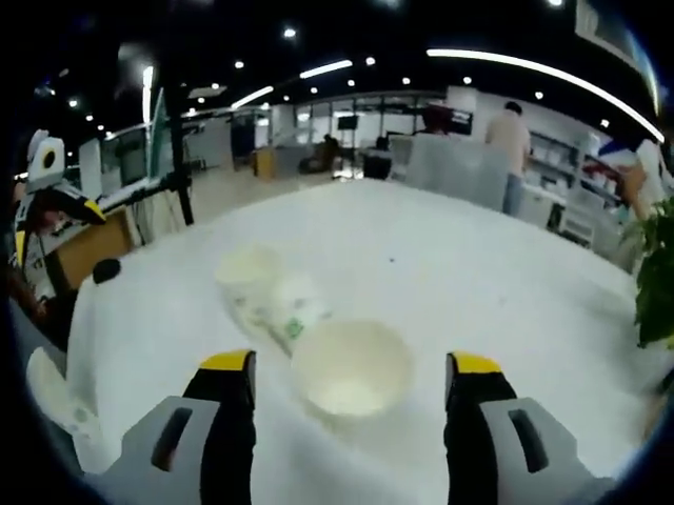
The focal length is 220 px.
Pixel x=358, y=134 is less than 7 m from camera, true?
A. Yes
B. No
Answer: A
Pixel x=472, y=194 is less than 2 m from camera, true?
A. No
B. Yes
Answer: B
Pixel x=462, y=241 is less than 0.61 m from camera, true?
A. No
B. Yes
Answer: B
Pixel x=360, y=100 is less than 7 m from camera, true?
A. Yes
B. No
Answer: A
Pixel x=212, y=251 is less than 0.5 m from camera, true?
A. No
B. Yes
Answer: B
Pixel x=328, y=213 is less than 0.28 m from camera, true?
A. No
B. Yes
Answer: A
